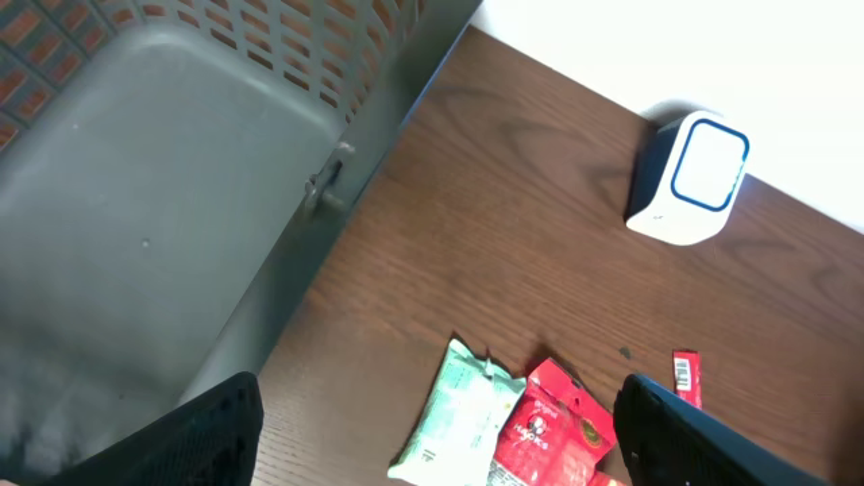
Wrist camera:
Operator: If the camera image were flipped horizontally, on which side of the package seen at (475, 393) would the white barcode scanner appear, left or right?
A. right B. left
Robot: B
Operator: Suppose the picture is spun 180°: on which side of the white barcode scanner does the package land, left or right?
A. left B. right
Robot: B
